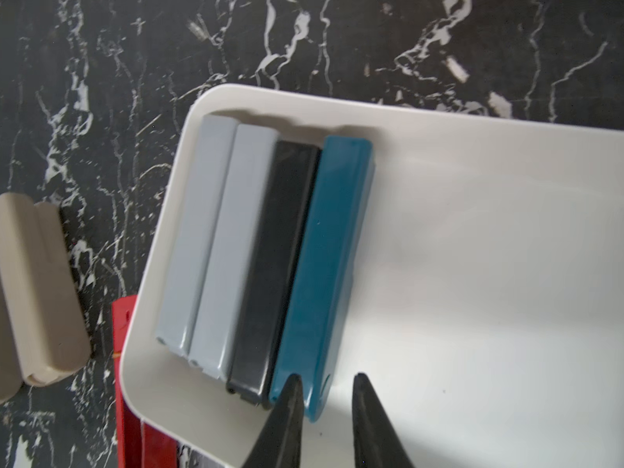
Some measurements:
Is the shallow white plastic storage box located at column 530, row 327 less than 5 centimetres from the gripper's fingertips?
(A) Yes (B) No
B
